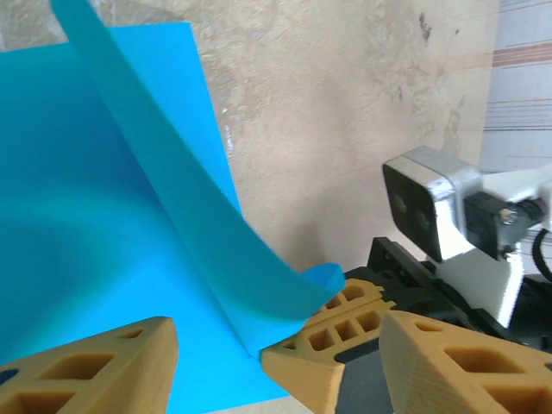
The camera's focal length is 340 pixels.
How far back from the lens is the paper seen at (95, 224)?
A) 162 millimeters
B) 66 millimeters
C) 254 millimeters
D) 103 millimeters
D

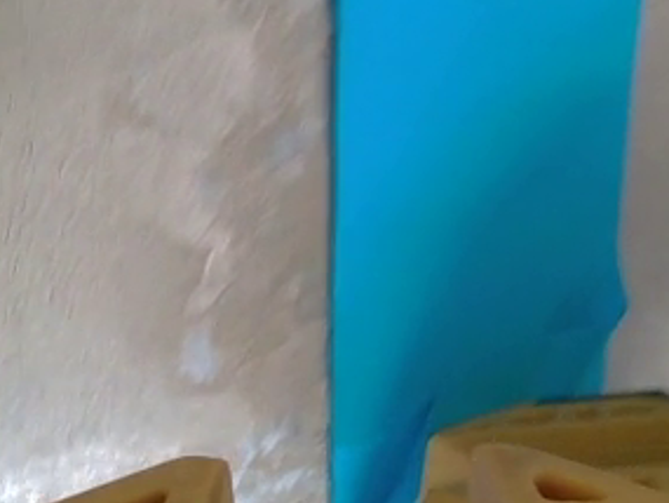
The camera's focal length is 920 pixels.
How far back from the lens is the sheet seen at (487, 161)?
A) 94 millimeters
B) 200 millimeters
B

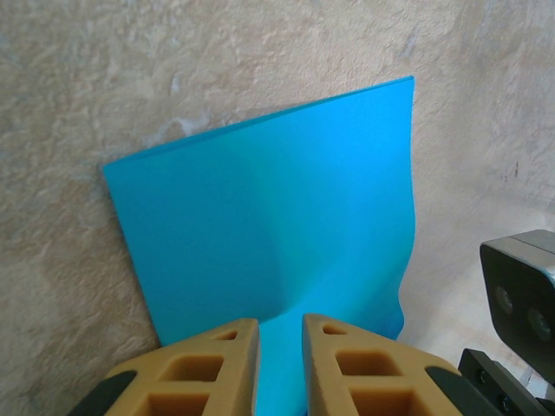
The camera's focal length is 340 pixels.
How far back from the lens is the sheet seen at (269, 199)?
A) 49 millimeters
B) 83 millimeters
B

